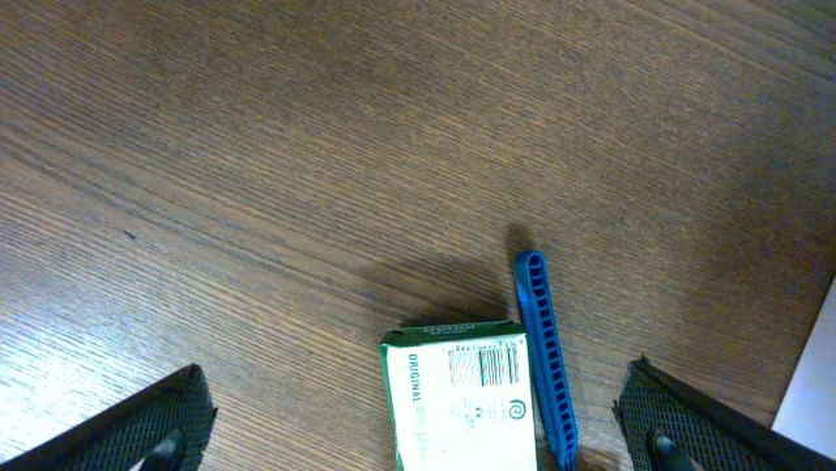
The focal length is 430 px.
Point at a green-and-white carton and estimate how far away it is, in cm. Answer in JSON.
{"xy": [457, 374], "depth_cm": 15.4}
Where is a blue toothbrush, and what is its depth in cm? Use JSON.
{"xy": [529, 263], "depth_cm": 17.4}
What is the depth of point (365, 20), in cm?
18.0
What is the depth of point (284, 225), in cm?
18.1
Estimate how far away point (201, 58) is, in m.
0.180
